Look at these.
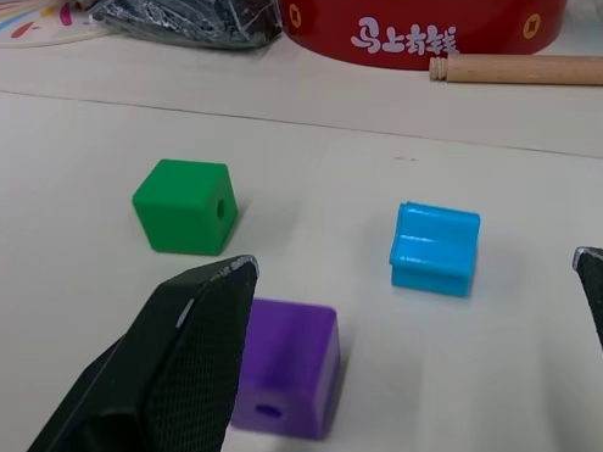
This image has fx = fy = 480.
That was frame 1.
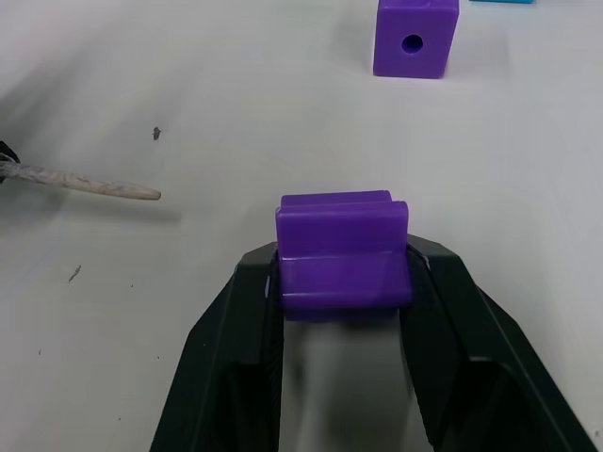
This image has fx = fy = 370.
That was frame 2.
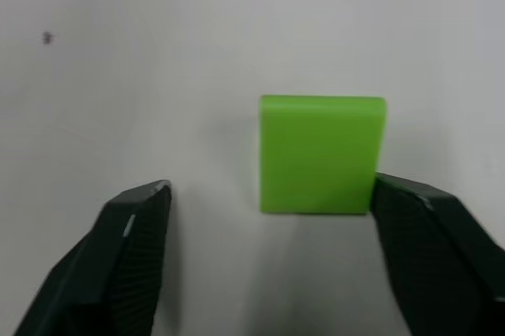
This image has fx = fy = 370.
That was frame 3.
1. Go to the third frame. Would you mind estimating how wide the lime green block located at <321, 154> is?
3.0 centimetres.
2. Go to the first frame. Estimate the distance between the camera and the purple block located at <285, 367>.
13.0 centimetres.
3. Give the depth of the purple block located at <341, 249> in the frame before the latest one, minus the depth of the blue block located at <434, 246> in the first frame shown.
-9.4 centimetres.
